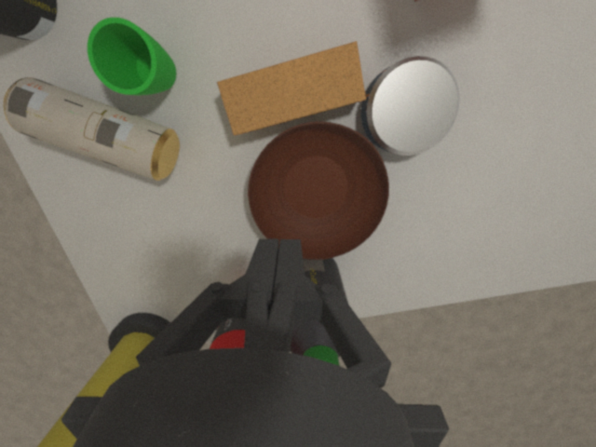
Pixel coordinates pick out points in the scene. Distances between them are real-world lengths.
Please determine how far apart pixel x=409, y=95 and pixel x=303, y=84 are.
Around 10cm
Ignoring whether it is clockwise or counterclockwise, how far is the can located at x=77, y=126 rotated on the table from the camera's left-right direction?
Around 20 degrees
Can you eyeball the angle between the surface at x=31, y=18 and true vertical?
Around 2 degrees
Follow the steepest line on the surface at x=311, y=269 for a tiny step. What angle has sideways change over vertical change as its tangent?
Around 0 degrees
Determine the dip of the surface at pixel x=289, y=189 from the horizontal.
Around 2 degrees
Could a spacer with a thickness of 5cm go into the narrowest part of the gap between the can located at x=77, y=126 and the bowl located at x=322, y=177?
Yes
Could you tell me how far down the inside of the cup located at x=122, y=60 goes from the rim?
Around 5cm
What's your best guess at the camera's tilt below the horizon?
Around 70 degrees
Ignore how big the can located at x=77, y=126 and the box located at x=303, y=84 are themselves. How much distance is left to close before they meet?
Around 6cm
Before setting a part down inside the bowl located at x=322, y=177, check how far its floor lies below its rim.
Around 4cm
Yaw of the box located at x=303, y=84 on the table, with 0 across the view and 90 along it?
Around 14 degrees
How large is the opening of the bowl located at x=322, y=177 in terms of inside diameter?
Around 14cm
